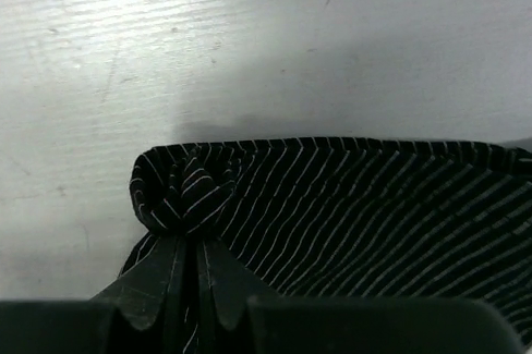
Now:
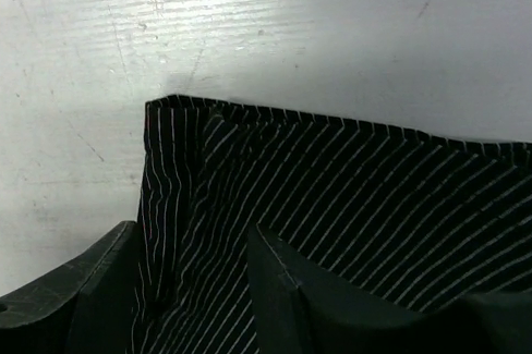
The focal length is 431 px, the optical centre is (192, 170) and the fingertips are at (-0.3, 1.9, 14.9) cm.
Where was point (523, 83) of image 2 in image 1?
[430, 63]
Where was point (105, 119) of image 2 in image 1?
[26, 130]
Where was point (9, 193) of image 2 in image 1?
out of view
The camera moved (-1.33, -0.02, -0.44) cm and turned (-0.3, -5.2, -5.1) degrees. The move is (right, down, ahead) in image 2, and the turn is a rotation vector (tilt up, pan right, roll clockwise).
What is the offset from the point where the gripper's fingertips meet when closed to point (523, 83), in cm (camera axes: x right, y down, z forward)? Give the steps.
Match in image 1: (430, 63)
Lens distortion: too large to triangulate
Depth by eye ≈ 14.3 cm
Right of the camera ≈ 11.2 cm
Down from the camera ≈ -2.9 cm
From the fingertips = (right, down, depth) - fingertips = (11.2, -2.9, 14.3) - (-0.3, 1.9, 14.9) = (11.5, -4.8, -0.6) cm
If I closed now, would that point be between the fingertips? no
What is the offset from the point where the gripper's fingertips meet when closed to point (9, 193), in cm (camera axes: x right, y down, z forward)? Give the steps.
Match in image 1: out of view, so can't triangulate
Depth by eye ≈ 22.0 cm
Right of the camera = (x - centre x) * depth / focal length = (9 - 192) * 22.0 / 431 = -9.3 cm
Down from the camera = (y - centre y) * depth / focal length = (193 - 170) * 22.0 / 431 = 1.2 cm
From the fingertips = (right, down, depth) - fingertips = (-9.3, 1.2, 22.0) - (-0.3, 1.9, 14.9) = (-9.0, -0.7, 7.1) cm
If I closed now, would that point be between the fingertips? no
